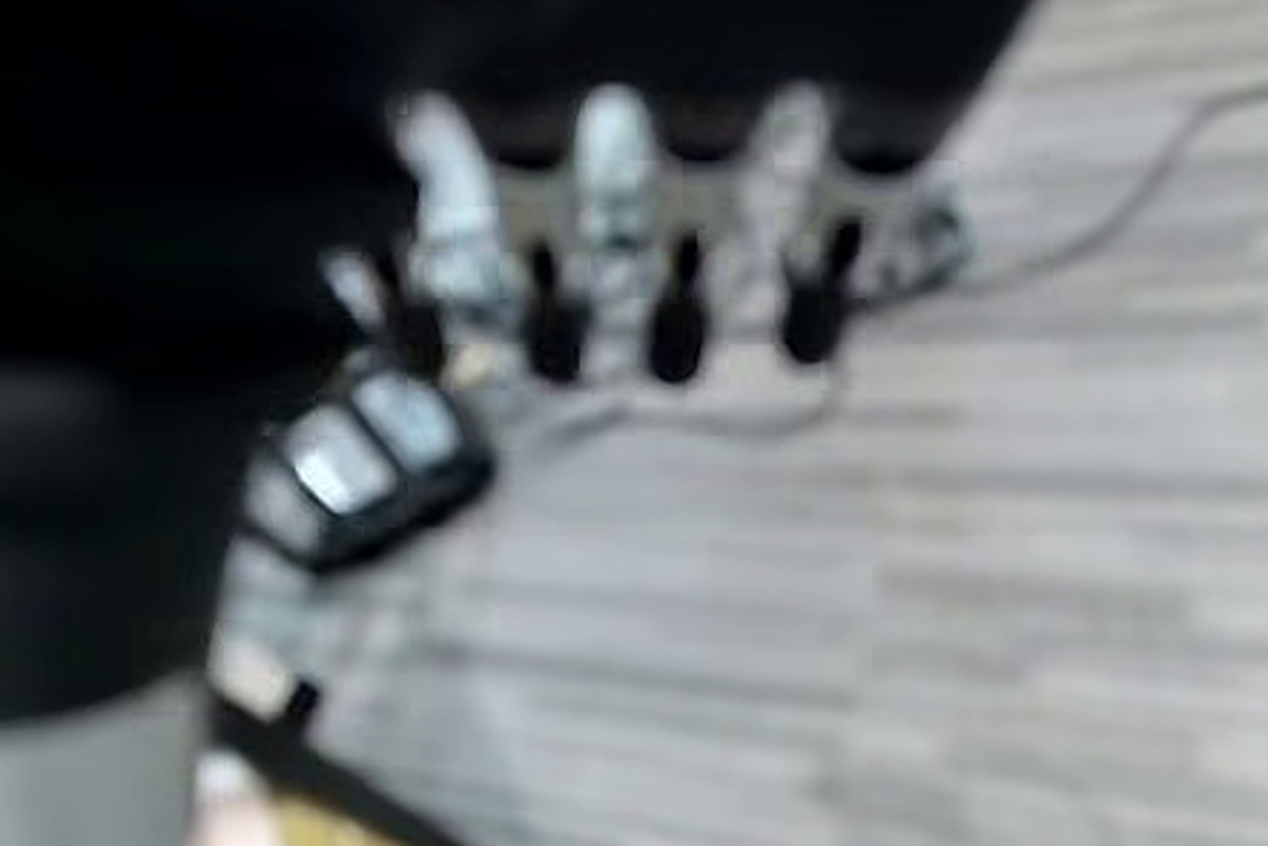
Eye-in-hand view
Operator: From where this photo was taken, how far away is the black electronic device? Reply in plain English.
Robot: Depth: 31.5 in.
